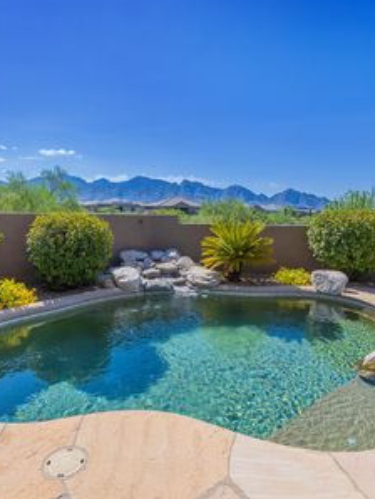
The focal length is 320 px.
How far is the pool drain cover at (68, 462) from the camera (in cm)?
210.4
